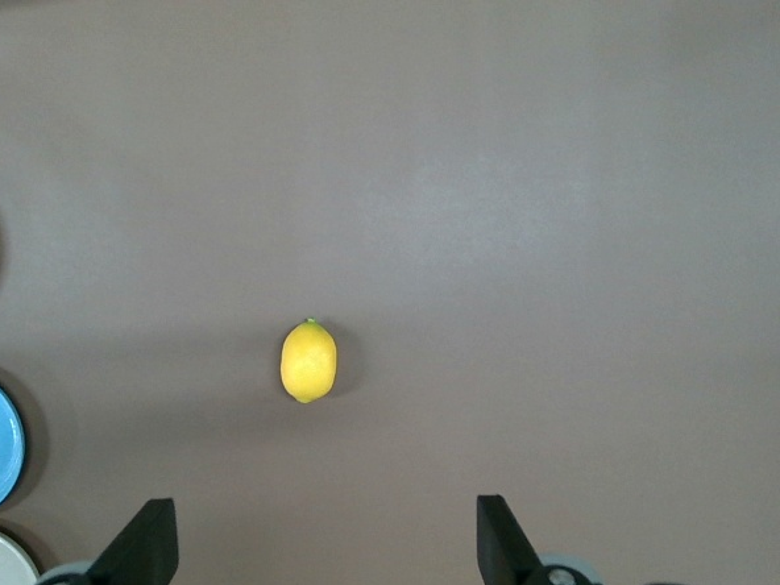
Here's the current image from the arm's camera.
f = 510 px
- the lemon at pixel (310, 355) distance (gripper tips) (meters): 0.367
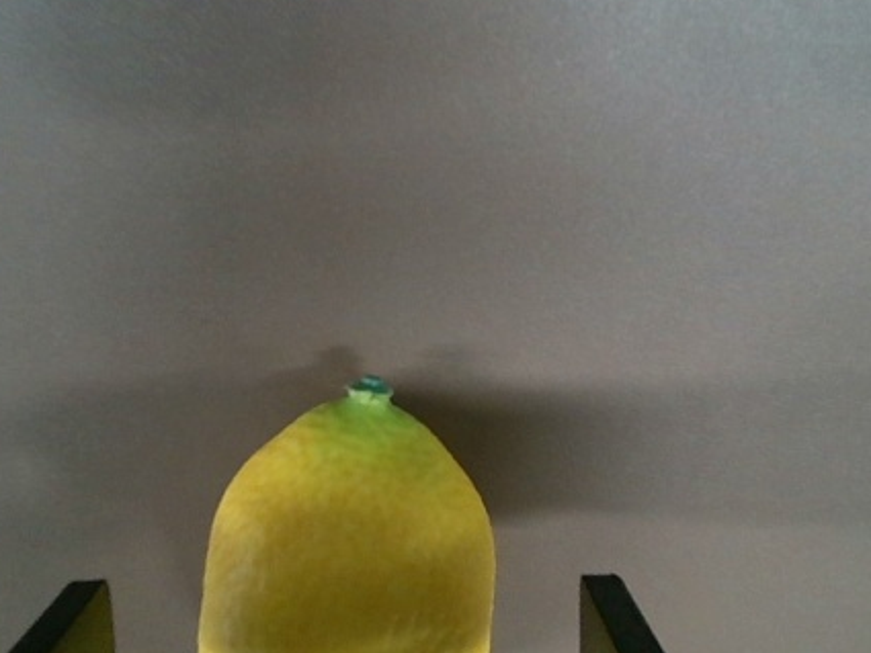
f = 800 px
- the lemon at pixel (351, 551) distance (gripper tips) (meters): 0.032
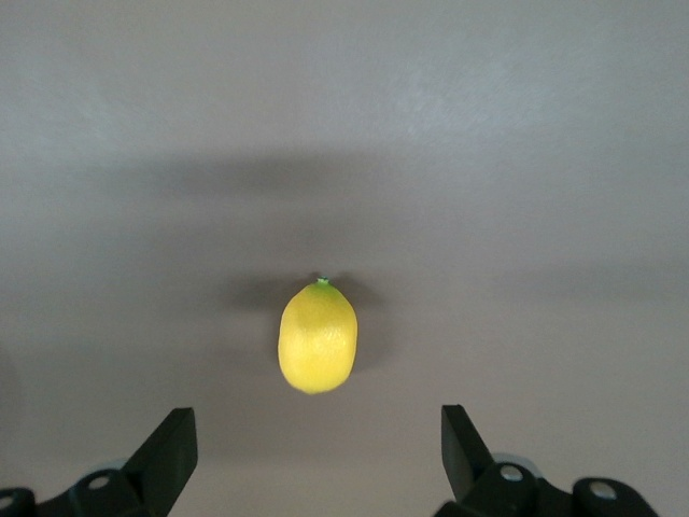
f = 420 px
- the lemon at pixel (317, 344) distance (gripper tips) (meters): 0.128
